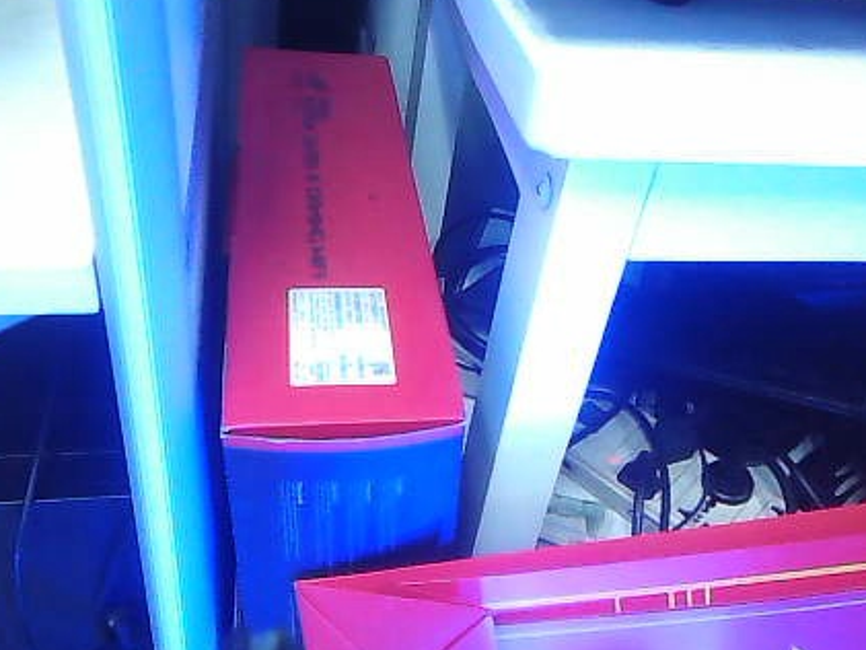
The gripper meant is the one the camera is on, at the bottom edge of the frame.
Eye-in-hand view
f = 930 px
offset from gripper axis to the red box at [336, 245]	left 4 mm, then down 164 mm
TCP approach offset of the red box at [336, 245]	401 mm
